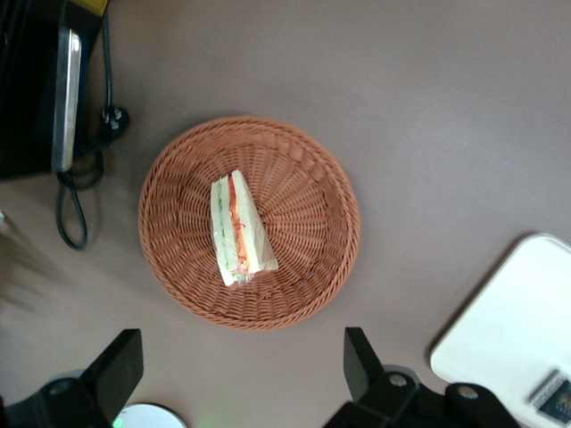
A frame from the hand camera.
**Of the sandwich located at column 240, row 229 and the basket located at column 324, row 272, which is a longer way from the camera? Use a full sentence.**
As for the sandwich located at column 240, row 229 and the basket located at column 324, row 272, the farther away is the basket.

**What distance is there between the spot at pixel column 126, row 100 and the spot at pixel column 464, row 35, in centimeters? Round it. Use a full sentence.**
distance from the spot at pixel column 126, row 100 to the spot at pixel column 464, row 35 is roughly 45 cm

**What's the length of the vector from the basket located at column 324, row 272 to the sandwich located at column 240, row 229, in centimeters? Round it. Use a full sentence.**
The estimated distance from the sandwich located at column 240, row 229 to the basket located at column 324, row 272 is 14 cm.

